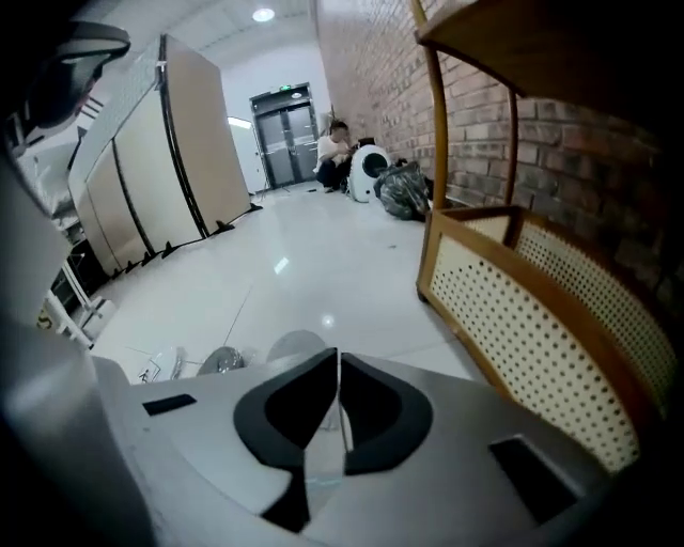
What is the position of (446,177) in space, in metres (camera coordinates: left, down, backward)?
(-0.166, -0.144, -0.202)

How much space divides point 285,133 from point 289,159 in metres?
0.804

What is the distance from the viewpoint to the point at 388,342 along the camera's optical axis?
10.33 inches

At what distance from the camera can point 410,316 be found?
0.975ft

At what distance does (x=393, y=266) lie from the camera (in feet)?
1.446

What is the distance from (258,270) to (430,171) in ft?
2.946

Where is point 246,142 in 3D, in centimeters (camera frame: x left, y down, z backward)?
(262.8, -367.3, -350.9)

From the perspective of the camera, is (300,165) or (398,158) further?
(300,165)

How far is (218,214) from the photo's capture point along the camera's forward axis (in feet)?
3.693

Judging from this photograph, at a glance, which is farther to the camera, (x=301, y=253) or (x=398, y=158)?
(x=398, y=158)

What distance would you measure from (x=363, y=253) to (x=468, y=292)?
0.358 meters

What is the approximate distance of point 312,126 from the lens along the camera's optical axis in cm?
364.0

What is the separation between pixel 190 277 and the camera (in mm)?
566

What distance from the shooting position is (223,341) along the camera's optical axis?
29.3cm

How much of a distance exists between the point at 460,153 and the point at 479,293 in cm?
63.0

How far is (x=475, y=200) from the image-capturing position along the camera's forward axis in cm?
46.2

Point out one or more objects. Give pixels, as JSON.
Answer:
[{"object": "cane-panelled wooden chair", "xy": [534, 310]}]

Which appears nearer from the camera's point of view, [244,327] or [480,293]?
[480,293]
